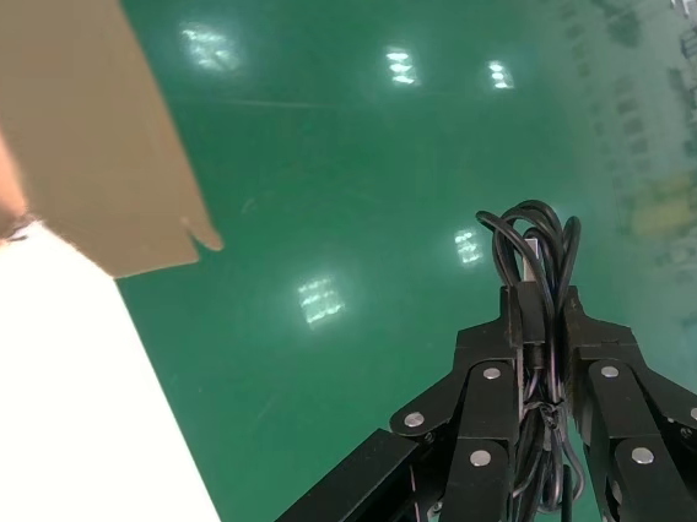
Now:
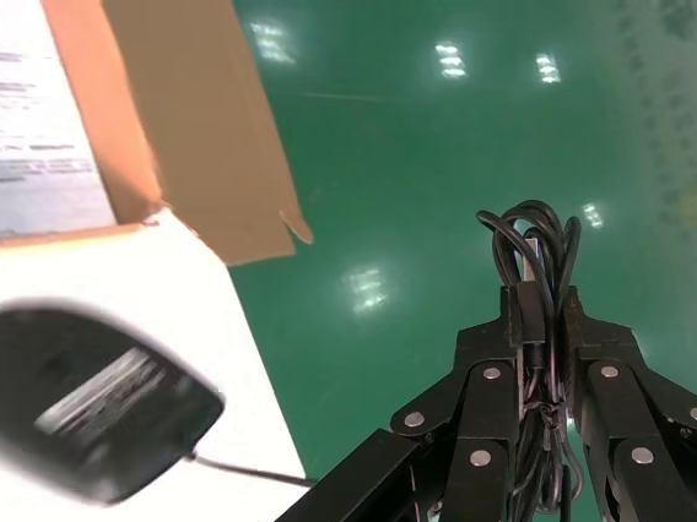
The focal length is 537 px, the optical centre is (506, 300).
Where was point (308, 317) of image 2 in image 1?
[215, 333]
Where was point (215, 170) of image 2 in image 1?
[102, 178]
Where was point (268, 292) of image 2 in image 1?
[167, 307]
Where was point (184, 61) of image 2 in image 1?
[63, 60]
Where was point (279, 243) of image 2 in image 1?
[180, 252]
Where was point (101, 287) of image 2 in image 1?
out of view
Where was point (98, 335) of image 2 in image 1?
out of view
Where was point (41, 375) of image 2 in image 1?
out of view
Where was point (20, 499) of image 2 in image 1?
out of view
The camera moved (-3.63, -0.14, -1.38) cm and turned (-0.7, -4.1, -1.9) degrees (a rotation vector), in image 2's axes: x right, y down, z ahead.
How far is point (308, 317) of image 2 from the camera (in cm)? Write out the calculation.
In image 1: (215, 333)
Lens distortion: small
With the camera's turn undone = (215, 333) rotated by (0.7, 4.1, 1.9) degrees = (262, 317)
Parallax in x = 262 - 308 = -46 px
Pixels from centre = 262 - 506 = -244 px
Depth = (focal length * move right - pixels from centre * move ahead) / parallax = (537 * (-3.63) - (-244) * (-1.38)) / (-46) = (-1949.31 - 336.72) / (-46) = -2286.03 / (-46) = 49.7 cm
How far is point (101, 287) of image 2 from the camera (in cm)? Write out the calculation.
In image 1: out of view, so can't triangulate
Depth ~ 36.9 cm
